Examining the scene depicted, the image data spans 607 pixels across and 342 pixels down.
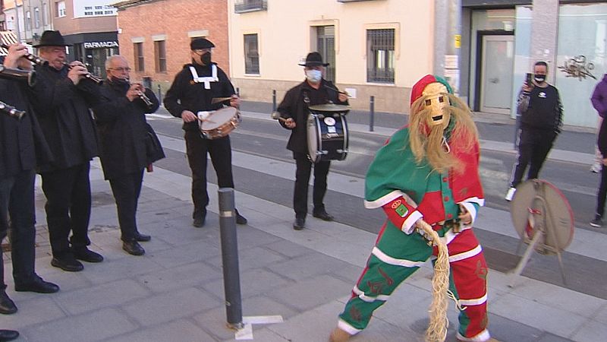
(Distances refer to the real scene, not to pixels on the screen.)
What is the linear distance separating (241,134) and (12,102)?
10682 mm

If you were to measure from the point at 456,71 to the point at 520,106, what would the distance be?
3.39 ft

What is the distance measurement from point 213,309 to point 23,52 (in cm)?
230

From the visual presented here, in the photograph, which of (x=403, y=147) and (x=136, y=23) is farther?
(x=136, y=23)

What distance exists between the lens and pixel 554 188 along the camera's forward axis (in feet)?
14.5

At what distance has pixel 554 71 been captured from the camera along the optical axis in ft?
48.9

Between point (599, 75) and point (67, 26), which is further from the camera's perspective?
point (67, 26)

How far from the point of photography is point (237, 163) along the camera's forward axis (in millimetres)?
10812

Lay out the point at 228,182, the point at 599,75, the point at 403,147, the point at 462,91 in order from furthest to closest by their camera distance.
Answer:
the point at 462,91 → the point at 599,75 → the point at 228,182 → the point at 403,147

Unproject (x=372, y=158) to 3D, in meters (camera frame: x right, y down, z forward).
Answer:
(1.30, -0.24, 11.28)

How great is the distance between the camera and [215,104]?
6.47 m

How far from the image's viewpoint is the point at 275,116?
644 cm

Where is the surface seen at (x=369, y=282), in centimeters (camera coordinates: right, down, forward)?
(39, 67, 357)

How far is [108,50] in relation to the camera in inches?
1588

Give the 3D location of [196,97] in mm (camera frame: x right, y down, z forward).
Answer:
(-1155, -788, 6402)

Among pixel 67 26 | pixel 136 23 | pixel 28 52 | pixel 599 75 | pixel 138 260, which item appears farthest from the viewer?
pixel 67 26

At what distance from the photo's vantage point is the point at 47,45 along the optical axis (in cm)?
487

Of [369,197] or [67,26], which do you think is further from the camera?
[67,26]

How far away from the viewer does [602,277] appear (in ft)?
16.8

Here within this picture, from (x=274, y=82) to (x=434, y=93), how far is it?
67.3 ft

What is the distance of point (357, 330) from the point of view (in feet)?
12.5

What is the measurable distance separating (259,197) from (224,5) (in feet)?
64.6

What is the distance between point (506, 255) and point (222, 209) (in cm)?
311
